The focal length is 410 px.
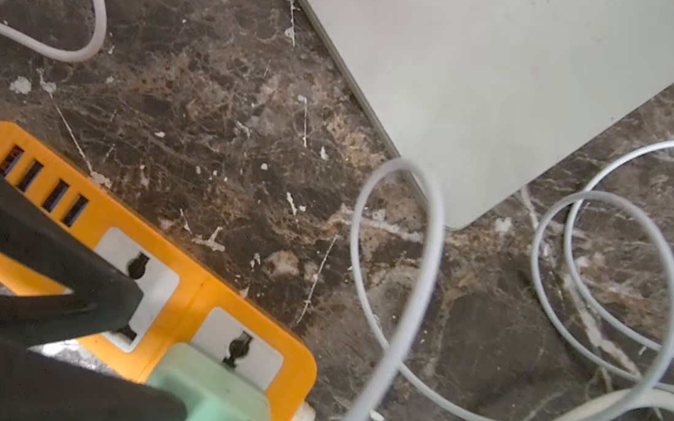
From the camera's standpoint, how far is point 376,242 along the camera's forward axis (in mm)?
204

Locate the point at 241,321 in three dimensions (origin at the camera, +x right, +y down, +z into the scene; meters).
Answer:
(-0.038, 0.040, 0.154)

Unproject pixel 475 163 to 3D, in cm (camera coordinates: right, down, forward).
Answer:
(6.0, -2.0, 20.8)

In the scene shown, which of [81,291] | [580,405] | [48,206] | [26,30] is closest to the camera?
[81,291]

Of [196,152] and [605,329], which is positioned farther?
[605,329]

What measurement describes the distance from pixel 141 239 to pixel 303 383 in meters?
0.082

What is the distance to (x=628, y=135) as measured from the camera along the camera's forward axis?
0.806ft

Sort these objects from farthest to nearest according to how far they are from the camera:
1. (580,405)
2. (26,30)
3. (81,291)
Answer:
(580,405) → (26,30) → (81,291)

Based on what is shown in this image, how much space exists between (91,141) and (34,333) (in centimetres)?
9.9

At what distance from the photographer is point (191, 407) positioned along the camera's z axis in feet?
0.344

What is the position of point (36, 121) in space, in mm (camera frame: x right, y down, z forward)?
(-140, -40, 170)

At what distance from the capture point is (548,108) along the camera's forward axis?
220 millimetres

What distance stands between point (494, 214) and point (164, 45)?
0.583 ft

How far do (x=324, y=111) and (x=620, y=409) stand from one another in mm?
180

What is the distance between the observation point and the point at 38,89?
172 mm

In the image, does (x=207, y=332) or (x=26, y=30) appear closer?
(x=207, y=332)

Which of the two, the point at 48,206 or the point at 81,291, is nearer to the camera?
the point at 81,291

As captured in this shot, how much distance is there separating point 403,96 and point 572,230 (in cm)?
10.6

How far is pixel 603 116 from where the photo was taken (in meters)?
0.227

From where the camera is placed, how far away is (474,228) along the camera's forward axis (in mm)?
218

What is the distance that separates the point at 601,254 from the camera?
23.3 centimetres

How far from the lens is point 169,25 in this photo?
0.192 meters

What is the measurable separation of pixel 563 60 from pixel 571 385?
144 millimetres
